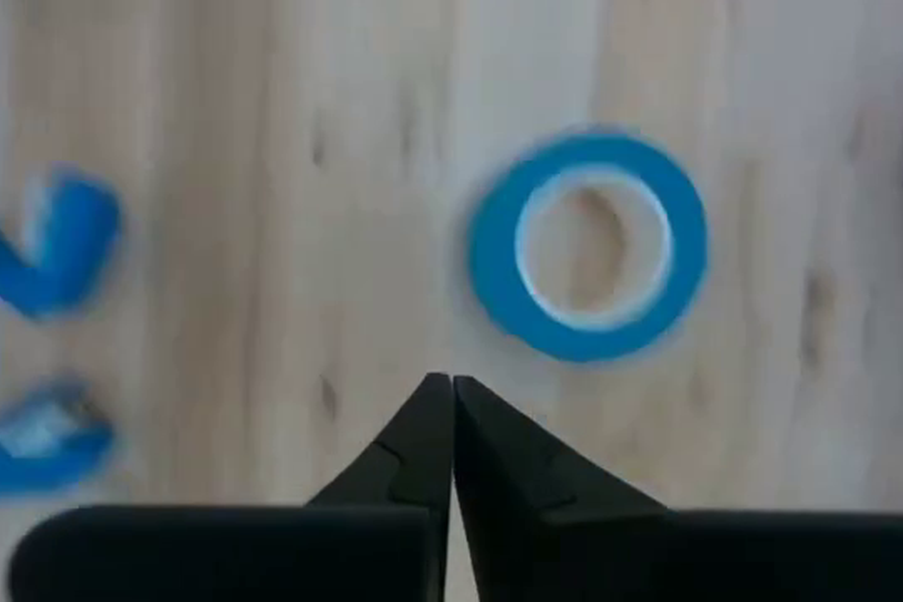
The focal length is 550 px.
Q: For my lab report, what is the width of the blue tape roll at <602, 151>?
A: 7.4 cm
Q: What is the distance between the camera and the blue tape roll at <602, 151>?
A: 16.8 cm
